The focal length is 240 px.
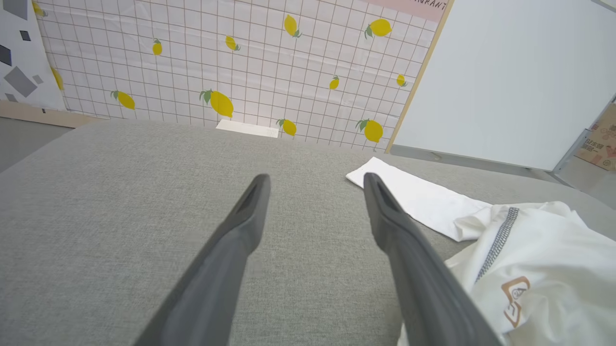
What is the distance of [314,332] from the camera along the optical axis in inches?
6.44

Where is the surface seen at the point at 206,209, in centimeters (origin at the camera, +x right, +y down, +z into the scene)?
(-10.0, 4.7, 23.5)

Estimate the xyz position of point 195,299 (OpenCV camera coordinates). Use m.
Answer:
(-0.027, 0.034, 0.057)

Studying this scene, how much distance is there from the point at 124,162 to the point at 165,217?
116mm

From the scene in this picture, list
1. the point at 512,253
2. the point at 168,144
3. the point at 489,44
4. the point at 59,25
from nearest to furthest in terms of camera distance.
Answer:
1. the point at 512,253
2. the point at 168,144
3. the point at 59,25
4. the point at 489,44

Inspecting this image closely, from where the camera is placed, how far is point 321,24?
0.729 metres

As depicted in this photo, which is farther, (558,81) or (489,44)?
(558,81)

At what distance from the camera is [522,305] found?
0.162 m

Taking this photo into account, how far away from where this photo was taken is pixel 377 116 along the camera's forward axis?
2.967ft

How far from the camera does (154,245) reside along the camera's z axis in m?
0.194

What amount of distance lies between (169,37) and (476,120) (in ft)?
4.410

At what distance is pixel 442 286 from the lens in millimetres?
57

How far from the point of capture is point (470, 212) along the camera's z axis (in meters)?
0.313

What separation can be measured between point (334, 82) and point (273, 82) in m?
0.215

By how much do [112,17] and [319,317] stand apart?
966mm

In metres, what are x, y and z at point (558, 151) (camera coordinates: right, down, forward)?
(1.423, -0.062, 1.257)

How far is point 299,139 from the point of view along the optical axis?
37.23 inches

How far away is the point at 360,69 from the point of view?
81.0cm

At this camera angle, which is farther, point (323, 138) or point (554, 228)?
point (323, 138)

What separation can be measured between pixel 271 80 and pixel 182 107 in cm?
34.7

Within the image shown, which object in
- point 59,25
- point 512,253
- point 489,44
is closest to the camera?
point 512,253

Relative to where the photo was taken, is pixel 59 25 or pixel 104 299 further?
pixel 59 25

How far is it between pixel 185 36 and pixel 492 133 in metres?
1.426
